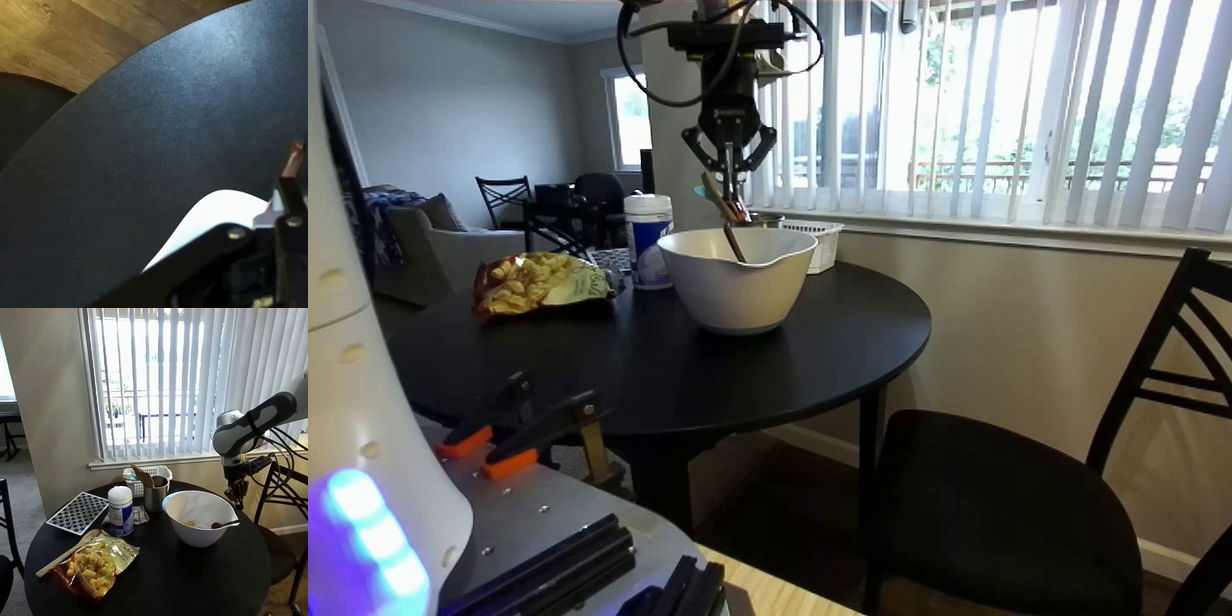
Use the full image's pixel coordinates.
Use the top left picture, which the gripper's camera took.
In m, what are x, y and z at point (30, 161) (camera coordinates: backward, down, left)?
(-0.448, 0.009, 0.122)

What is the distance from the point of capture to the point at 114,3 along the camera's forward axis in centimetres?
120.4

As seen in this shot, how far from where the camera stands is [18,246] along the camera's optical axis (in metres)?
0.45

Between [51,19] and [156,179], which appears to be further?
[51,19]

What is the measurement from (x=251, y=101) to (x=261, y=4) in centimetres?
9.4

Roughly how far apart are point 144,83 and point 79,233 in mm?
165

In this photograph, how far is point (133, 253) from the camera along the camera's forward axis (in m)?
0.43

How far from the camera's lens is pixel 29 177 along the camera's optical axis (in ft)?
1.47

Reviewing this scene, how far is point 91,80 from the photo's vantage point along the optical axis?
48.36 inches

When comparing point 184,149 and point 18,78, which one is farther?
point 18,78

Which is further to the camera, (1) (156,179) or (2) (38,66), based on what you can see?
(2) (38,66)

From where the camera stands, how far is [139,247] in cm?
42.5

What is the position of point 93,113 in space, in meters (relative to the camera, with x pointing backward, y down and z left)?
(-0.432, -0.040, 0.059)

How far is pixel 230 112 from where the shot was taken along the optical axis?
0.41 metres

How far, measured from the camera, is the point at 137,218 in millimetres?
425

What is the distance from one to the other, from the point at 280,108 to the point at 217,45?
8.8 centimetres

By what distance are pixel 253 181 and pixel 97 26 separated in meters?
0.93
